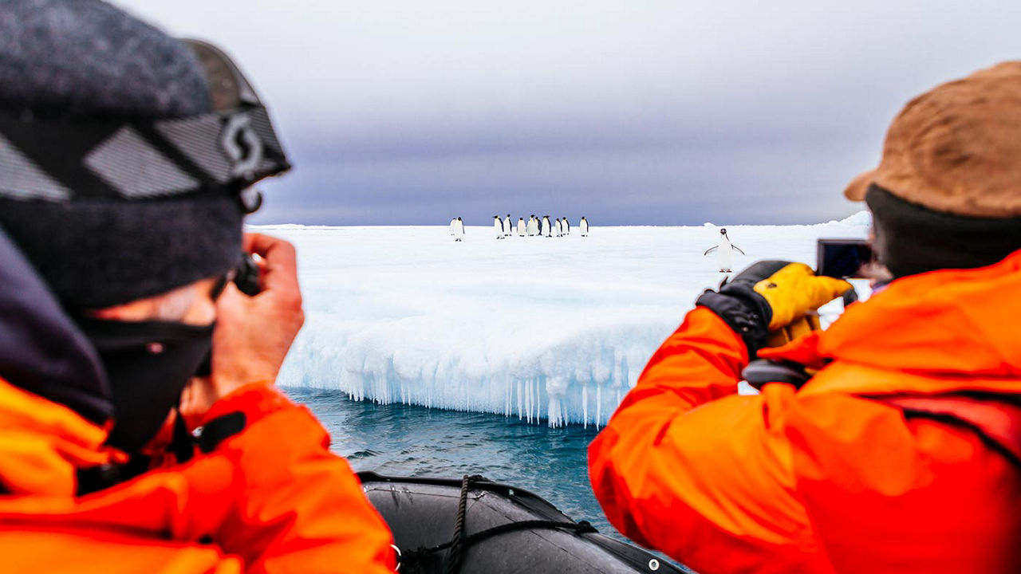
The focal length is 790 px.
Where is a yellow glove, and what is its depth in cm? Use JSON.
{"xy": [773, 301], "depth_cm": 135.3}
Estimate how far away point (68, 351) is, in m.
0.765
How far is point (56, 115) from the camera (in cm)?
77.9
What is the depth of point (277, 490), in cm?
94.8
